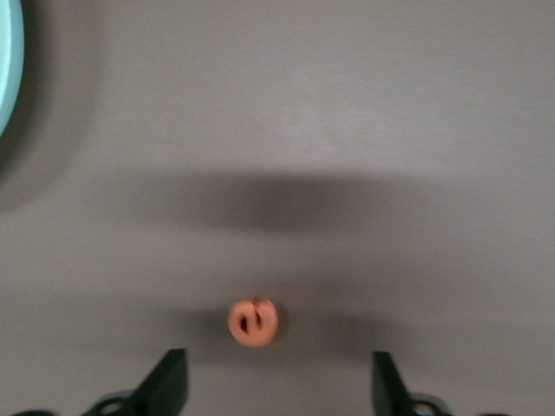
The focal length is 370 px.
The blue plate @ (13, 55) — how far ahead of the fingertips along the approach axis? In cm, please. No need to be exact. The forward offset of the blue plate @ (13, 55) from the gripper's fingertips along the gripper's pointing direction is 3 cm.
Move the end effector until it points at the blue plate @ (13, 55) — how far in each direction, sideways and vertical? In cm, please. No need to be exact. The planar move that aligns the end effector with the blue plate @ (13, 55) is 13 cm left and 14 cm up.
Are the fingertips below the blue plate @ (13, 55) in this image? Yes.
